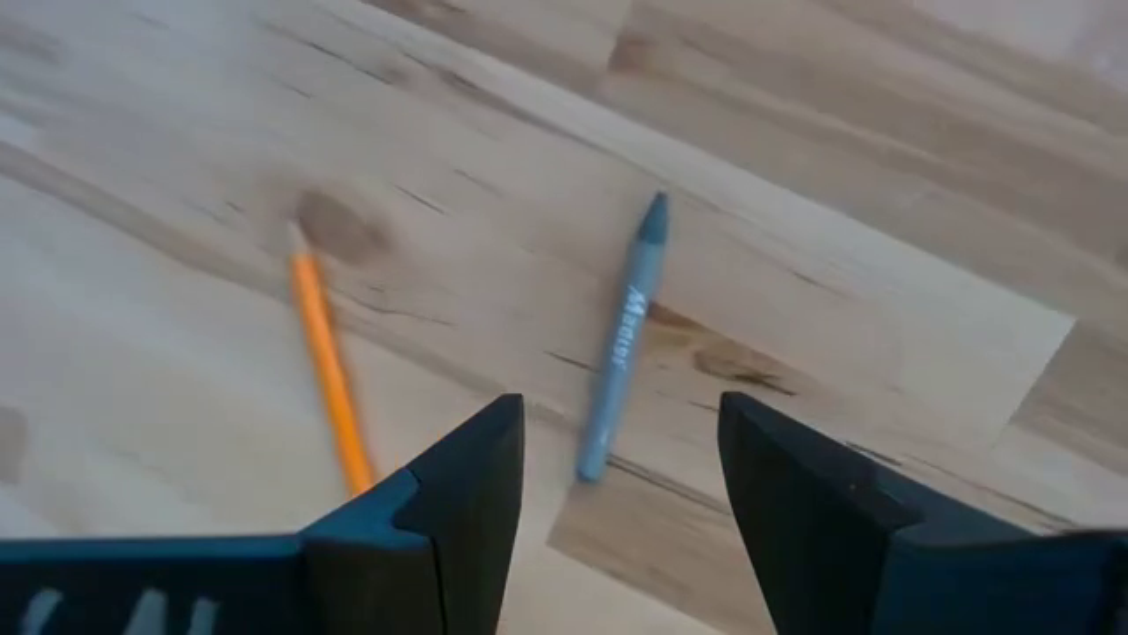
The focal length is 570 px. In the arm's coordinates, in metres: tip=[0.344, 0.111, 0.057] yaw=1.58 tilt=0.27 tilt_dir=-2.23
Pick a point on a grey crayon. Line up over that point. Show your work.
Grey crayon: at (621, 346)
Where the gripper would land: (656, 342)
Gap right in the picture ~ -0.010 m
Gap up in the picture ~ -0.001 m
Picture right, in the arm's axes = (cos(yaw), sin(yaw)) = (cos(1.58), sin(1.58)) = (-0.009, 1.000)
Picture up, in the arm's axes = (-sin(yaw), cos(yaw)) = (-1.000, -0.009)
Move = gap right * picture right + gap up * picture up = -0.010 * (-0.009, 1.000) + (-0.001) * (-1.000, -0.009) = (0.001, -0.010) m
New position = tip + move = (0.344, 0.111) + (0.001, -0.010) = (0.345, 0.101) m
Length of the move = sqrt(0.001**2 + (-0.010)**2) = 0.010 m
Lined up to begin with (within 0.02 m)? 0.010 < 0.02, so yes
